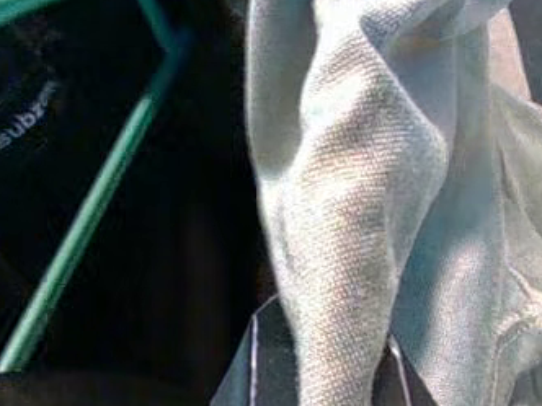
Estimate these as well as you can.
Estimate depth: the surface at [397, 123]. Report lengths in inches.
3.3
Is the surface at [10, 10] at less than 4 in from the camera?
no
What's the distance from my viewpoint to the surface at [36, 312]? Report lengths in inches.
8.6
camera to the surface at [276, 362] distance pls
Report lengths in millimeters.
79
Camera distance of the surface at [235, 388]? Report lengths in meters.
0.077
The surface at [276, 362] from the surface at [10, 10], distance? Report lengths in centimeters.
15.5
